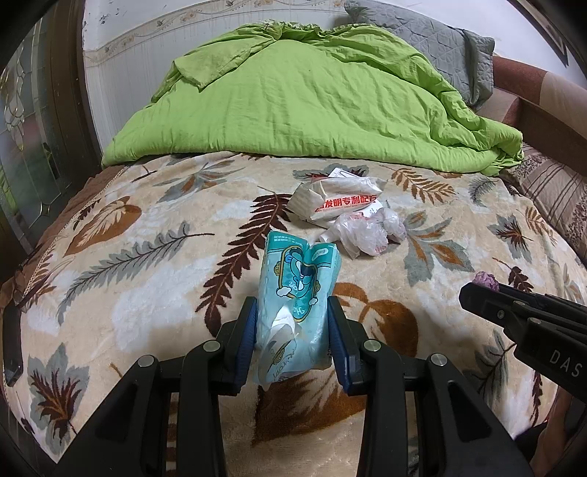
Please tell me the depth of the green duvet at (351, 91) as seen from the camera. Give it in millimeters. About 477 millimeters
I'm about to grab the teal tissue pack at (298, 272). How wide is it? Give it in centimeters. About 3.4 centimeters
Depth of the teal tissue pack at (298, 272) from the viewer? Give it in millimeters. About 120 millimeters
